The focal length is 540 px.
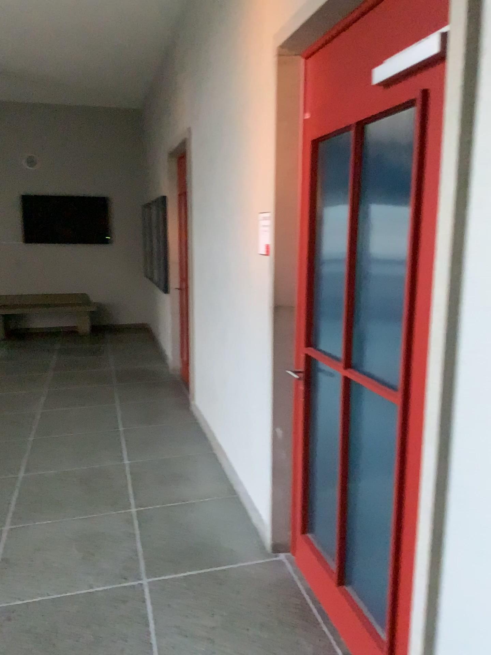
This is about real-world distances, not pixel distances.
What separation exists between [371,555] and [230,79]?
110 inches

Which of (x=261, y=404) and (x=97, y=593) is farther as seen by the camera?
(x=261, y=404)

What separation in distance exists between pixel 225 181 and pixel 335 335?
159cm

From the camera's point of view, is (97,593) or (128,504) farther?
(128,504)

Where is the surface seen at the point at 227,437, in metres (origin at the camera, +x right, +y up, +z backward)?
(-0.12, -0.81, -3.75)

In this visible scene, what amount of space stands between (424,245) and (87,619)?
6.60 ft

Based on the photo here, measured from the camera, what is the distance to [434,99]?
4.68ft

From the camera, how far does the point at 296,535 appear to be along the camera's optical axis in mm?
2695

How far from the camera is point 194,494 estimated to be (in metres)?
3.34

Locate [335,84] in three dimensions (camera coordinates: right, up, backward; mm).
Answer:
(349, 909, -2092)

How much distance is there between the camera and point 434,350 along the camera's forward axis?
141 centimetres

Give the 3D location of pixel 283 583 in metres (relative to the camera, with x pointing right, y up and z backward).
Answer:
(0.18, -1.22, -2.51)

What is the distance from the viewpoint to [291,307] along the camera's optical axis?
252 cm

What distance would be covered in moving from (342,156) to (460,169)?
49.0 inches

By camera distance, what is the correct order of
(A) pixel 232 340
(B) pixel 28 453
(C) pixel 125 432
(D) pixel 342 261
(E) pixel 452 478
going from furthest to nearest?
(C) pixel 125 432, (B) pixel 28 453, (A) pixel 232 340, (D) pixel 342 261, (E) pixel 452 478

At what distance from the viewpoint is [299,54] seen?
2.31 metres

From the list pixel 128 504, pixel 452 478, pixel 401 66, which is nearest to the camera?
pixel 452 478

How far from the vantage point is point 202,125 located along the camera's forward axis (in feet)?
14.2

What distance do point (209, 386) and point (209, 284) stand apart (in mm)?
822

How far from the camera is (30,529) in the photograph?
2.94 meters

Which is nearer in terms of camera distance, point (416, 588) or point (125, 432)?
point (416, 588)

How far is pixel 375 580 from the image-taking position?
239cm

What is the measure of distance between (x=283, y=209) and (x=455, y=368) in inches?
57.5
